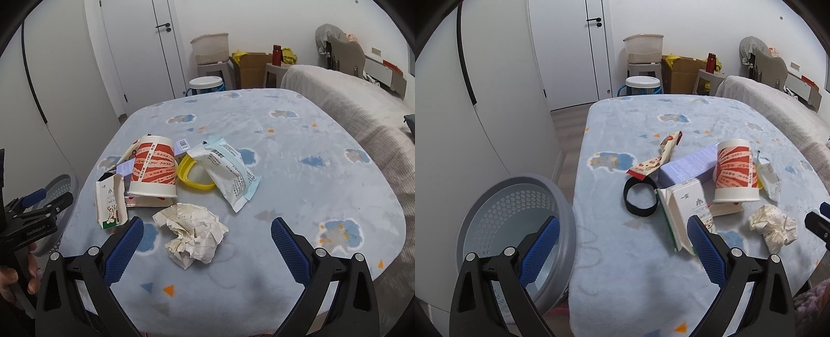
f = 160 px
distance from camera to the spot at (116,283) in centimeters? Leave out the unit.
15.0
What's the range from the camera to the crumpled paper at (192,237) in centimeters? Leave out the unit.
16.2
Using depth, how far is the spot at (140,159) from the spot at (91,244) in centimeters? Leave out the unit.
17.2
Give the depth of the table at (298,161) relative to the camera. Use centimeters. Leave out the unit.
25.9
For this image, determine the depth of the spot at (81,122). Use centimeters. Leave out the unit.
59.1
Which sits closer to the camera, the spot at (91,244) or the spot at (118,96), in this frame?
spot at (91,244)
